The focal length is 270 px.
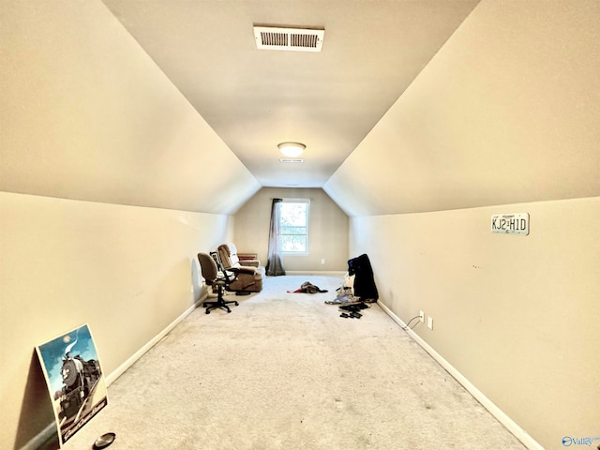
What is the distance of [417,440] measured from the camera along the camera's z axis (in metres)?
1.67

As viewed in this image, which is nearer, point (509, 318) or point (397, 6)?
point (397, 6)

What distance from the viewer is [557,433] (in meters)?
1.46

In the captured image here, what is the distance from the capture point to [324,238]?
726 centimetres

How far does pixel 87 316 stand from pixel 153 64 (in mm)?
1848

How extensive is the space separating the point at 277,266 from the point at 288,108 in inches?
206

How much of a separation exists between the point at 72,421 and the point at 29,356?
482 millimetres

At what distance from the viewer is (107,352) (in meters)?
2.20

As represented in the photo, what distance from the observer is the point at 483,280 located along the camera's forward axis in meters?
2.04

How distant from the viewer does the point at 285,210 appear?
7352mm

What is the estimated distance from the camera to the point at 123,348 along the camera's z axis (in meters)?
2.41

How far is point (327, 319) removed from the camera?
3.80 metres

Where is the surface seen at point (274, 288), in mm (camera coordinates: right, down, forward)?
(-542, 1330, 5594)

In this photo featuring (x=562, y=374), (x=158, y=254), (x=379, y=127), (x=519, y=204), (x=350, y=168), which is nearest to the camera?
(x=562, y=374)

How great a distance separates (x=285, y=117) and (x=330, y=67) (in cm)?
84

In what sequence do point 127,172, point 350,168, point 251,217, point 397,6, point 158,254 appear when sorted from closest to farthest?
point 397,6, point 127,172, point 158,254, point 350,168, point 251,217

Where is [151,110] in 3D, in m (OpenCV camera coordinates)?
(-1.02, -0.79, 1.83)

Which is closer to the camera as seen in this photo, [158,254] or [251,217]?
[158,254]

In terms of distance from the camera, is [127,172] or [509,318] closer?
[509,318]

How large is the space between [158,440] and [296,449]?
0.86 m

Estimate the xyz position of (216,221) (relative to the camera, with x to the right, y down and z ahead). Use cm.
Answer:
(-175, -7, 554)

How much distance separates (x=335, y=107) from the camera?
220cm

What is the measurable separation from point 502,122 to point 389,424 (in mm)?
1979
